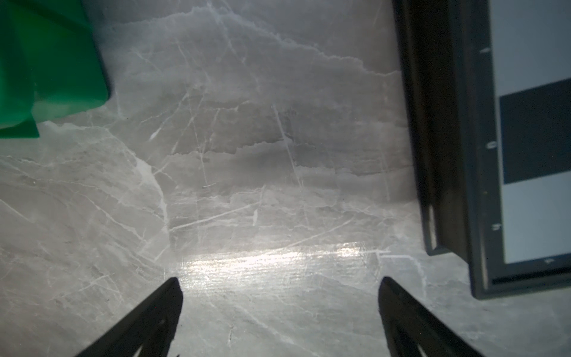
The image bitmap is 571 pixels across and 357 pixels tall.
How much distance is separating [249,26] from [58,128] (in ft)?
0.49

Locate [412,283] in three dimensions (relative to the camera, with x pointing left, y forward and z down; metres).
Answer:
(-0.093, 0.139, 0.071)

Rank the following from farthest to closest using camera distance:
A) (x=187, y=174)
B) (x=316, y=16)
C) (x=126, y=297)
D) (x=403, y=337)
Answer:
1. (x=126, y=297)
2. (x=187, y=174)
3. (x=316, y=16)
4. (x=403, y=337)

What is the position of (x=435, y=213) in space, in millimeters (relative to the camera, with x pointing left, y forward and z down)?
(-96, 123, 22)

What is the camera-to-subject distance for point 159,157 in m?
0.14

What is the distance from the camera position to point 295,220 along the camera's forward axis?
138 mm

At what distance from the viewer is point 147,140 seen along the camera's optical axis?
0.14m

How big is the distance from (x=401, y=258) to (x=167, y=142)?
0.577 ft

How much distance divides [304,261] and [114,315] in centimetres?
16.6

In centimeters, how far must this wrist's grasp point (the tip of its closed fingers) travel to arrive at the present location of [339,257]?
6.1

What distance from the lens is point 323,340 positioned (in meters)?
0.15

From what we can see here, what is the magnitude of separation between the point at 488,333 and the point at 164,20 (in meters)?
0.29

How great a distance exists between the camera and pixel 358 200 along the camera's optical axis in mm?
132

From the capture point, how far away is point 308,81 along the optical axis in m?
0.12

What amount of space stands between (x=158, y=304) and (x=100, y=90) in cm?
12.4

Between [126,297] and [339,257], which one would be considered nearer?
[339,257]

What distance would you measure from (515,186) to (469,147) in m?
0.03

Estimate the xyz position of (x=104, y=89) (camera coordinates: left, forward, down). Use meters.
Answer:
(0.111, 0.127, -0.051)

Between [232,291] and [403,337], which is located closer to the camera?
[403,337]

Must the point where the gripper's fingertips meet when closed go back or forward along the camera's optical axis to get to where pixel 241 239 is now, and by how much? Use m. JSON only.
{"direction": "forward", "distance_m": 0.049}

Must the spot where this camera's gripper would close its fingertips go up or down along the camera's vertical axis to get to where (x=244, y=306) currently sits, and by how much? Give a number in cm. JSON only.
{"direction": "down", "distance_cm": 4.4}

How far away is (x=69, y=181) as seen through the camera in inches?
5.82

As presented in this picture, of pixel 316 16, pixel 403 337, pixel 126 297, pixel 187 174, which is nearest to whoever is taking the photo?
pixel 403 337

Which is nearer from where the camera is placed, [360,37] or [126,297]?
[360,37]

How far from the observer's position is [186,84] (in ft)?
0.42

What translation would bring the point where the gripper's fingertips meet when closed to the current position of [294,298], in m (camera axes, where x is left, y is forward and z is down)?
(-0.010, 0.054, 0.035)

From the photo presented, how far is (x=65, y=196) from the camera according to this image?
151 millimetres
